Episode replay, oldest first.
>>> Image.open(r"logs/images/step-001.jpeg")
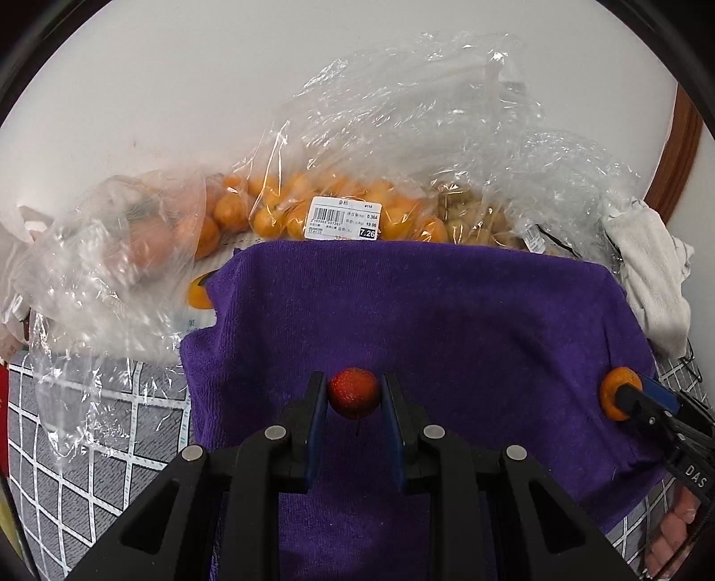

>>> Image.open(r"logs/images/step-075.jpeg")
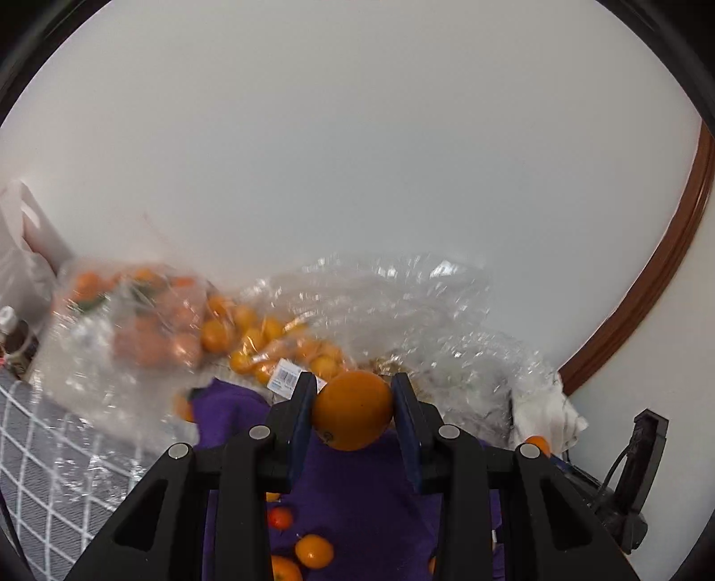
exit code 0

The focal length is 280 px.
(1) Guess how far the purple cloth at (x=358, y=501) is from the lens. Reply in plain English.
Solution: In camera coordinates, the purple cloth at (x=358, y=501) has a depth of 22.7 centimeters.
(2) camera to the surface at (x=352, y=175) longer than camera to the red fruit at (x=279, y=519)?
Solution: Yes
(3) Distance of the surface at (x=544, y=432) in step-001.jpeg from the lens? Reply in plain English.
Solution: The distance between the lens and the surface at (x=544, y=432) in step-001.jpeg is 12.9 centimeters.
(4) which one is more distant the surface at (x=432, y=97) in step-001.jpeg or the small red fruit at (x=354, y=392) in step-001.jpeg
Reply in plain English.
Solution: From the camera's viewpoint, the farther of the surface at (x=432, y=97) in step-001.jpeg and the small red fruit at (x=354, y=392) in step-001.jpeg is the surface at (x=432, y=97) in step-001.jpeg.
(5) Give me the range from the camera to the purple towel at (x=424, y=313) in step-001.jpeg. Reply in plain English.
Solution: The estimated depth of the purple towel at (x=424, y=313) in step-001.jpeg from the camera is 17.6 centimeters.
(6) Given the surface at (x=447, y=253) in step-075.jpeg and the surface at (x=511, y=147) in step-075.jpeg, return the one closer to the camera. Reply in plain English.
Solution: From the camera's viewpoint, the closer of the surface at (x=447, y=253) in step-075.jpeg and the surface at (x=511, y=147) in step-075.jpeg is the surface at (x=511, y=147) in step-075.jpeg.
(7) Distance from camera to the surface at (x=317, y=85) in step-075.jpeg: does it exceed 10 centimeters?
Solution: Yes
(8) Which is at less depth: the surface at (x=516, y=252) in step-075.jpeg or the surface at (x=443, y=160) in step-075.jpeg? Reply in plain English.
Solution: Out of the surface at (x=516, y=252) in step-075.jpeg and the surface at (x=443, y=160) in step-075.jpeg, closest to the camera is the surface at (x=443, y=160) in step-075.jpeg.
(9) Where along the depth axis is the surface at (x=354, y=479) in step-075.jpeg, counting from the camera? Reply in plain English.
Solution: The distance from the camera to the surface at (x=354, y=479) in step-075.jpeg is 24.4 centimeters.
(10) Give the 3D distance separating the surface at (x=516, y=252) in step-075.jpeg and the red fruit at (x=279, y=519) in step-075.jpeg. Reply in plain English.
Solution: Going straight from the surface at (x=516, y=252) in step-075.jpeg to the red fruit at (x=279, y=519) in step-075.jpeg covers 41.1 centimeters.
